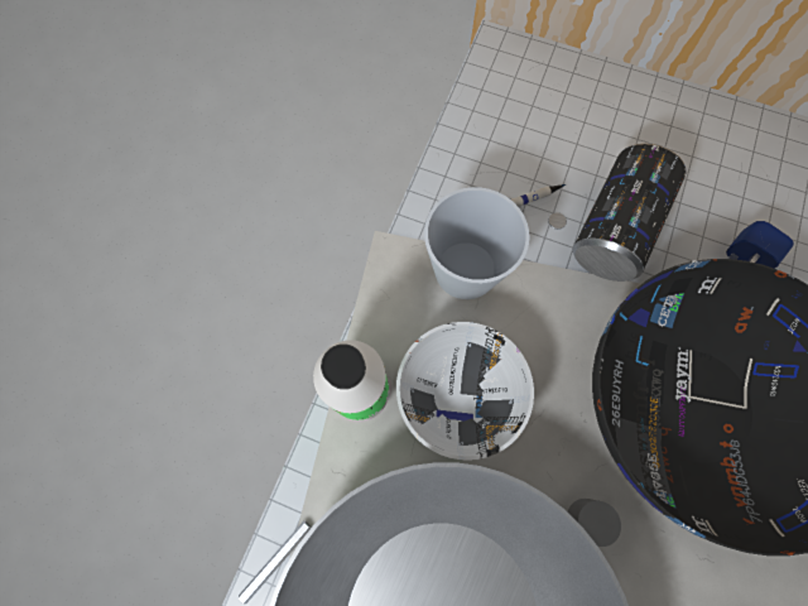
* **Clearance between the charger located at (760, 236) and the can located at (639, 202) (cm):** 7.2
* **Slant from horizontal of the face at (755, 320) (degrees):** 43
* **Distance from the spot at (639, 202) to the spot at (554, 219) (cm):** 8.8
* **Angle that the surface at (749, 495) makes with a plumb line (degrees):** 56
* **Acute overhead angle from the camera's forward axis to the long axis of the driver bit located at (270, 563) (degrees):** 43
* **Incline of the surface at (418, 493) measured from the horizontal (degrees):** 53
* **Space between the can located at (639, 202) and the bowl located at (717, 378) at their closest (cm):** 1.8
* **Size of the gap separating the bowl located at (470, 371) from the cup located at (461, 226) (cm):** 3.0
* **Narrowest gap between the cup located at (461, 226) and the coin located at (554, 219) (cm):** 7.0
